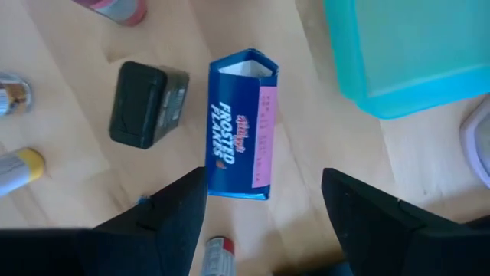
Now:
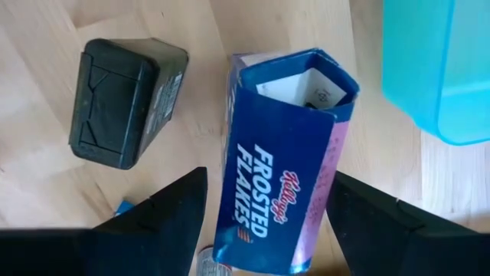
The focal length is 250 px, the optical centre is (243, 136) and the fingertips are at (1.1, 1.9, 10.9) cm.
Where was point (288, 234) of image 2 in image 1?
[246, 160]
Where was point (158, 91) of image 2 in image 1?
[167, 94]
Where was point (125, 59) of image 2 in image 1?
[146, 72]
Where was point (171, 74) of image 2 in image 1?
[176, 86]
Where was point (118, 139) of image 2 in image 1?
[140, 126]
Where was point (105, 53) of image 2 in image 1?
[133, 68]
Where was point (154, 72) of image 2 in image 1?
[164, 79]
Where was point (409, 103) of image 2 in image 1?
[353, 92]
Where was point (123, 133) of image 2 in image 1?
[143, 120]
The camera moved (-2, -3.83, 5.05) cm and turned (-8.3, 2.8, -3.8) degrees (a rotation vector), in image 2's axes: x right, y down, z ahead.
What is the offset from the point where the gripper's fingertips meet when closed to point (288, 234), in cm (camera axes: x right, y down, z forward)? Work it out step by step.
Match in image 1: (246, 160)
Lens distortion: small
Without the rotation = (246, 160) rotated by (8.3, -2.8, 3.8) degrees = (233, 123)
Disparity in y = 123 - 234 = -111 px
Pixels from centre = 123 - 136 = -13 px
Depth = (focal length * move down - pixels from centre * move ahead) / disparity = (250 * (-3.83) - (-13) * 5.05) / (-111) = (-957.5 - (-65.65)) / (-111) = -891.85 / (-111) = 8.0 cm
Right of the camera = (x - centre x) * depth / focal length = (288 - 243) * 8.0 / 250 = 1.4 cm
Down from the camera = (y - centre y) * depth / focal length = (234 - 136) * 8.0 / 250 = 3.1 cm
From the fingertips = (right, down, depth) - fingertips = (1.4, 3.1, 8.0) - (1.1, 1.9, 10.9) = (0.3, 1.2, -2.9) cm
Between the fingers? maybe
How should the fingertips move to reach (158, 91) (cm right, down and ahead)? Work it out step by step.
Match in image 1: (167, 94)
Lens distortion: small
Without the rotation = (167, 94) rotated by (8.3, -2.8, 3.8) degrees = (155, 49)
Disparity in y = 49 - 91 = -42 px
Pixels from centre = 49 - 136 = -87 px
Depth = (focal length * move down - pixels from centre * move ahead) / disparity = (250 * (-3.83) - (-87) * 5.05) / (-42) = (-957.5 - (-439.35)) / (-42) = -518.15 / (-42) = 12.3 cm
Right of the camera = (x - centre x) * depth / focal length = (158 - 243) * 12.3 / 250 = -4.2 cm
Down from the camera = (y - centre y) * depth / focal length = (91 - 136) * 12.3 / 250 = -2.2 cm
From the fingertips = (right, down, depth) - fingertips = (-4.2, -2.2, 12.3) - (1.1, 1.9, 10.9) = (-5.3, -4.1, 1.4) cm
Between the fingers? no
